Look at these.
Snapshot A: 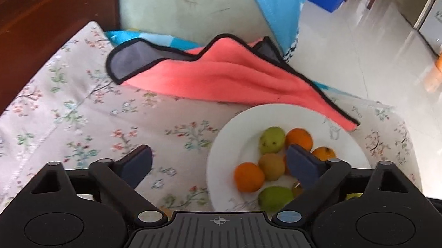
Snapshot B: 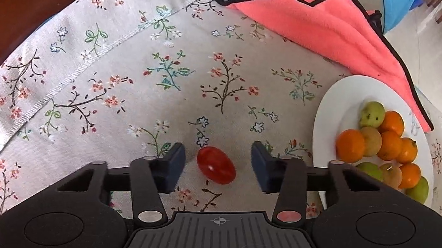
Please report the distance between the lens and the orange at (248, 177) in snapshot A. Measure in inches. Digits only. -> 8.1
